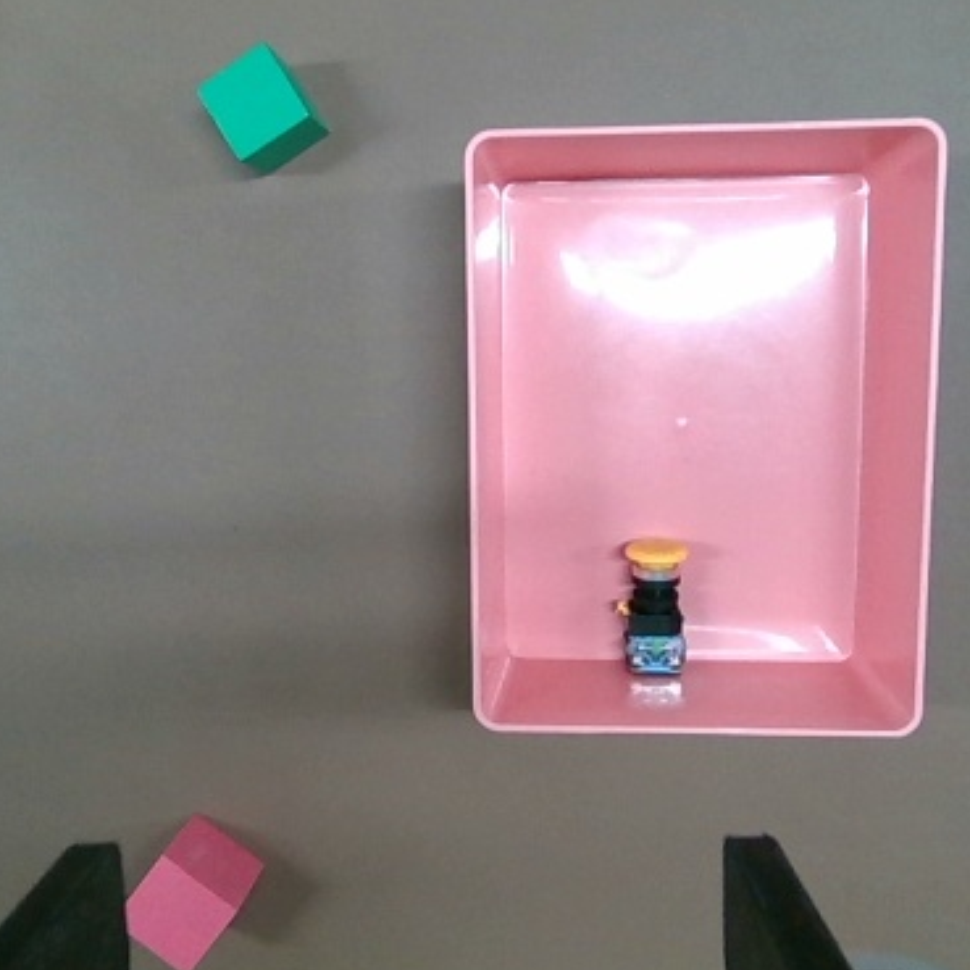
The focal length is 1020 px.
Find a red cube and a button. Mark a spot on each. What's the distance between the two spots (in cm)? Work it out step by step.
Red cube: at (193, 892), depth ≈ 64.1 cm
Button: at (653, 608), depth ≈ 61.7 cm
Gap in the image plane ≈ 34.0 cm
Depth gap = 64.1 − 61.7 = 2.4 cm
Total distance = √(gap in the image plane² + depth gap²) = √(34.0² + 2.4²) = 34.1 cm
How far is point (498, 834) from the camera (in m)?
0.68
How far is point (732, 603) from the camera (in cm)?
64.2
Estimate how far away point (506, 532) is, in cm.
65.3
